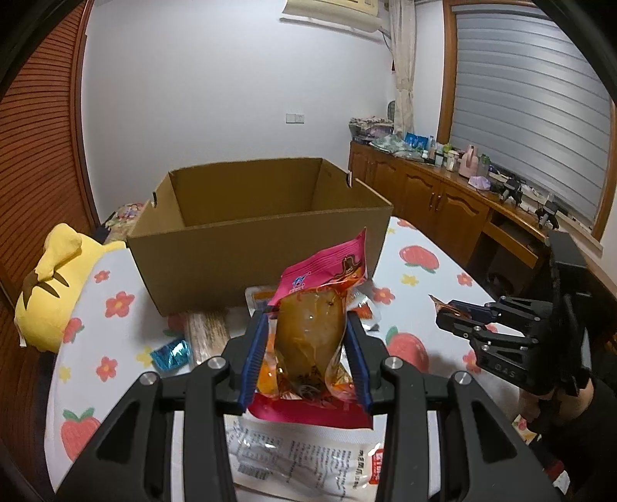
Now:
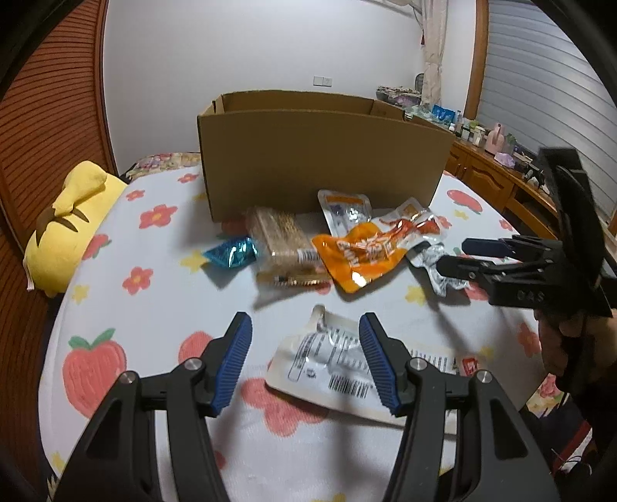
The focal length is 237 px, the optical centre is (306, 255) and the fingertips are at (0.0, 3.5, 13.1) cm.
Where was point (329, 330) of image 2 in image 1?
[240, 431]
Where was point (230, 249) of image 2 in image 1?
[169, 353]
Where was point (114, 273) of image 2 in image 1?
[89, 359]
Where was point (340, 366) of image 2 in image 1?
[246, 457]
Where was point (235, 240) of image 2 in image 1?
[175, 341]
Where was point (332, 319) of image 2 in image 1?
[242, 421]
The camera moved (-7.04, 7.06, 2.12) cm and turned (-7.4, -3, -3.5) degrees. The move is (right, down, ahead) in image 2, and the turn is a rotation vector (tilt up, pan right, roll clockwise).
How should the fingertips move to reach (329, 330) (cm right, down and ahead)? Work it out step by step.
In image 1: (240, 431)
Lens distortion: too large to triangulate
Depth ≈ 14.9 cm
Right of the camera = (x - centre x) · depth / focal length = (329 - 306) · 14.9 / 237 = 1.4 cm
Down from the camera = (y - centre y) · depth / focal length = (330 - 255) · 14.9 / 237 = 4.7 cm
From the fingertips = (right, down, depth) - fingertips = (1.4, 4.7, 14.9) - (0.0, 3.5, 13.1) = (1.4, 1.2, 1.8) cm
Would closing now pinch that exact spot? maybe
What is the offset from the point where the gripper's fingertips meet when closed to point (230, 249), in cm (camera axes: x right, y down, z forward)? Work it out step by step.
In image 1: (169, 353)
Lens distortion: too large to triangulate
Depth ≈ 20.0 cm
Right of the camera ≈ -6.7 cm
Down from the camera ≈ -0.5 cm
From the fingertips = (right, down, depth) - fingertips = (-6.7, -0.5, 20.0) - (0.0, 3.5, 13.1) = (-6.7, -4.0, 6.9) cm
Would closing now pinch that exact spot? no
